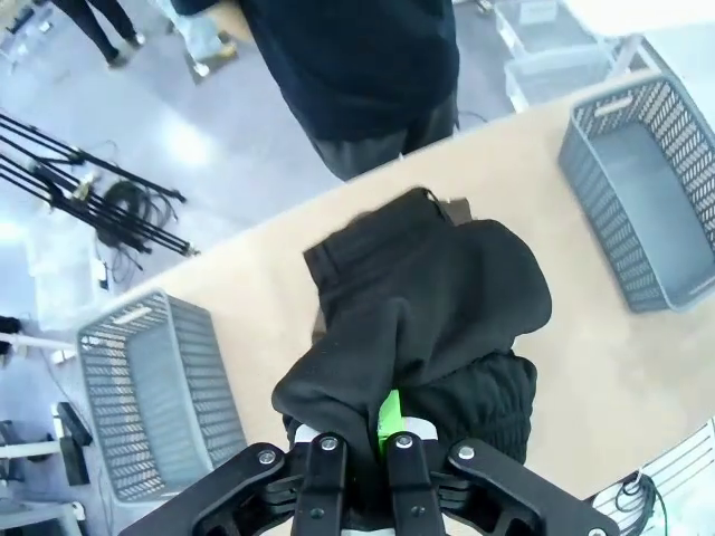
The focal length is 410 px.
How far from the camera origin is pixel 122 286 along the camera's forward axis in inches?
69.45

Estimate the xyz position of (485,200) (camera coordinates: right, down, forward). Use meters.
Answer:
(0.194, -0.105, 0.582)

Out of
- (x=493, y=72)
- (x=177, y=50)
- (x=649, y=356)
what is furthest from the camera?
(x=177, y=50)

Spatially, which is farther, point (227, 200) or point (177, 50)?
point (177, 50)

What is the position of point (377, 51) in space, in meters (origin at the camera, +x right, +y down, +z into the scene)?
(0.030, -0.319, 0.533)

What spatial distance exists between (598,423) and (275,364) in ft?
1.622

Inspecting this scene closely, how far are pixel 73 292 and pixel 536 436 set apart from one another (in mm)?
2168

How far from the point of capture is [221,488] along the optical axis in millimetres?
87

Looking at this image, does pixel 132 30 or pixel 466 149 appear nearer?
pixel 466 149

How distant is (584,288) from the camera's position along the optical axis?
52.5cm

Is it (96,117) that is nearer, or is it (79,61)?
(96,117)

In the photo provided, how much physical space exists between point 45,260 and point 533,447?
2391 mm

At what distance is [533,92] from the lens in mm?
1495

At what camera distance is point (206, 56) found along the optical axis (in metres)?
1.863

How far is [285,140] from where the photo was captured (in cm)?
171.1

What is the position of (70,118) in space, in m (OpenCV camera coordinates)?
(-1.991, -1.052, 2.173)

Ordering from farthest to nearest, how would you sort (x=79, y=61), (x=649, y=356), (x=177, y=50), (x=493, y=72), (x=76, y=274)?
(x=79, y=61) → (x=177, y=50) → (x=76, y=274) → (x=493, y=72) → (x=649, y=356)

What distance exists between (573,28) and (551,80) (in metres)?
0.428

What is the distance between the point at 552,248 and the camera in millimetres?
547

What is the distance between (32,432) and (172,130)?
2.010 metres

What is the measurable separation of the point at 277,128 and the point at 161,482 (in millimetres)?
1531

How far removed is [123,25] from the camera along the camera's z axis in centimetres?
200.0

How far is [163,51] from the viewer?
207.7 centimetres
